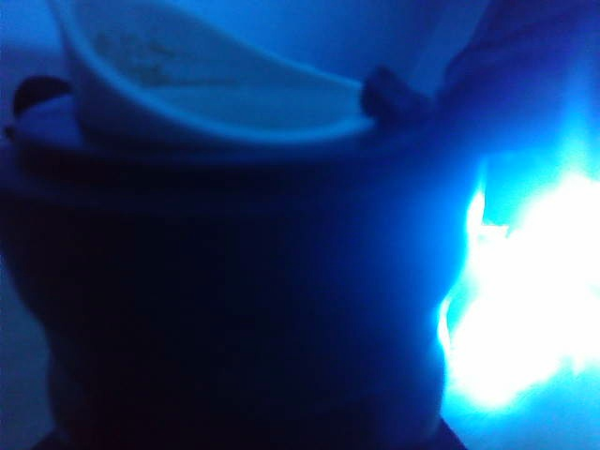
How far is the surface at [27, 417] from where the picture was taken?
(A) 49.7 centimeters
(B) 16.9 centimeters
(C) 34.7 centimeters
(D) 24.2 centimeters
C
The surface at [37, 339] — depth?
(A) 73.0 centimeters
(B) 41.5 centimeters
B
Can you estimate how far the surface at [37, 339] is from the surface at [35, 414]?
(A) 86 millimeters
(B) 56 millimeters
A
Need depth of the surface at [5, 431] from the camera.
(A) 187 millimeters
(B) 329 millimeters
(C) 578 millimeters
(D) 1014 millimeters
B
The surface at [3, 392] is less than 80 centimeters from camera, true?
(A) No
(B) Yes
B
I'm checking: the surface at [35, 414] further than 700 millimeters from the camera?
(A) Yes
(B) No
B
